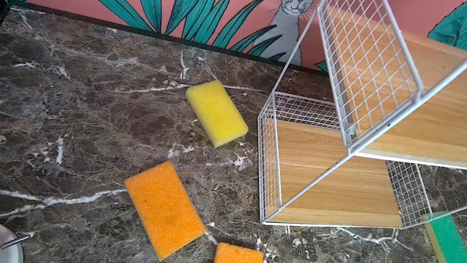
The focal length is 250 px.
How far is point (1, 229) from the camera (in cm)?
28.7
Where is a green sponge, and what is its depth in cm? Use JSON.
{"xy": [450, 249], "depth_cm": 51.2}
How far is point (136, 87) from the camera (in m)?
0.446
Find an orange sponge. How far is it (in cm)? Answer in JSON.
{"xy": [174, 226], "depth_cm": 35.2}
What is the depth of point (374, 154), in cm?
23.0
